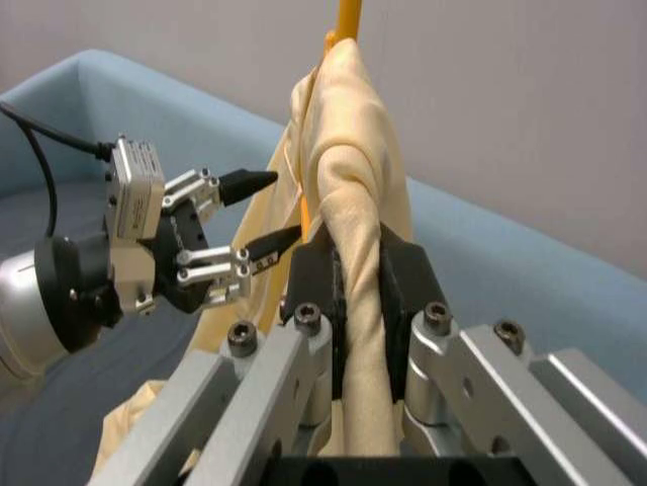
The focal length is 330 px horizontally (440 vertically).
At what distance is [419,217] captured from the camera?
644mm

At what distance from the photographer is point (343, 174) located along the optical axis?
0.129 m

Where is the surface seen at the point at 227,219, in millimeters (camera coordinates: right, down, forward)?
(-254, -51, 900)

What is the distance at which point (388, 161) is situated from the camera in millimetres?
146

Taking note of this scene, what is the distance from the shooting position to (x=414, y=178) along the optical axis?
2.283 ft

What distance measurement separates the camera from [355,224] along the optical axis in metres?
0.119

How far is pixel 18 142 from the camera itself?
1177 mm

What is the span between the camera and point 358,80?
147 millimetres

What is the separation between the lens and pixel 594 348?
1.702 feet

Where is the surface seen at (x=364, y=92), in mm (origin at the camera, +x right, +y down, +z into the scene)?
(19, -50, 145)

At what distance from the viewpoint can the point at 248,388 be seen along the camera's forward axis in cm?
6.9

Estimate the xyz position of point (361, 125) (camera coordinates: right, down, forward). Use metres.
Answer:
(0.017, -0.037, 0.137)
